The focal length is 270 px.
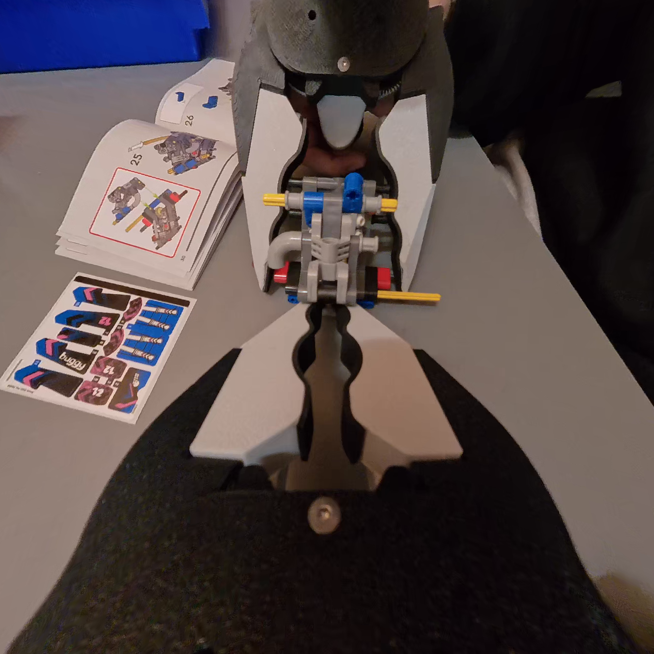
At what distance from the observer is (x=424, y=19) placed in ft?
0.40

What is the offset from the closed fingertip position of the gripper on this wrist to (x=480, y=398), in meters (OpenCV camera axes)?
(0.088, 0.055, 0.005)

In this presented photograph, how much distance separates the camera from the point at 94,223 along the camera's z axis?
0.19 m

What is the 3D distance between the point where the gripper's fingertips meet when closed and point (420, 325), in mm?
65

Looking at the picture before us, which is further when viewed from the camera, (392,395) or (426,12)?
(426,12)

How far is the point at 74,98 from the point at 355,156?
287 millimetres

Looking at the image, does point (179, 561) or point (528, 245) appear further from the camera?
point (528, 245)

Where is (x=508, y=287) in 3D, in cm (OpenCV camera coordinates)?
(12.5, -2.7, 18.8)

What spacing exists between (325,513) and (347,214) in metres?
0.10

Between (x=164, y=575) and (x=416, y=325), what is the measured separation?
162 millimetres

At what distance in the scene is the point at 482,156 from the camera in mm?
244

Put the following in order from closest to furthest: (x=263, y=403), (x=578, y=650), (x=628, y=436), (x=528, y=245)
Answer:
(x=578, y=650) → (x=263, y=403) → (x=628, y=436) → (x=528, y=245)

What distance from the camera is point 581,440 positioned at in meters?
0.15

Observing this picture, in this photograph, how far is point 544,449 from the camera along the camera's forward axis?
14.7 centimetres

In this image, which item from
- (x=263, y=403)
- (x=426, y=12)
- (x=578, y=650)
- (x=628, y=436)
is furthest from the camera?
(x=628, y=436)

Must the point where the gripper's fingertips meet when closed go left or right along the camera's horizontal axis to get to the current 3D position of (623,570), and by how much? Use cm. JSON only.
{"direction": "right", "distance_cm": 13.8}

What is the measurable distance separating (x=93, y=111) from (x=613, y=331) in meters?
0.49

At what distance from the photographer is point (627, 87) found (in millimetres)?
198

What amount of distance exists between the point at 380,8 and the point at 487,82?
158 mm

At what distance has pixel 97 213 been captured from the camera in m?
0.19

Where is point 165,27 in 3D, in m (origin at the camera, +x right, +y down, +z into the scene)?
(-0.154, -0.287, 0.262)

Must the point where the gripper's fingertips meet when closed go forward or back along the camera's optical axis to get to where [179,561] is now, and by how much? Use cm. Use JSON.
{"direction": "back", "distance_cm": 10.8}

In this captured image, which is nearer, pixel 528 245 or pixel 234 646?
pixel 234 646

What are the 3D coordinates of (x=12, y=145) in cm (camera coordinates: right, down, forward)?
(-26.7, -15.4, 23.3)

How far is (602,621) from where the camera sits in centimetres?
4.2

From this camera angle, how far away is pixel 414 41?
125 millimetres

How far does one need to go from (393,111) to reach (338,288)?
0.325ft
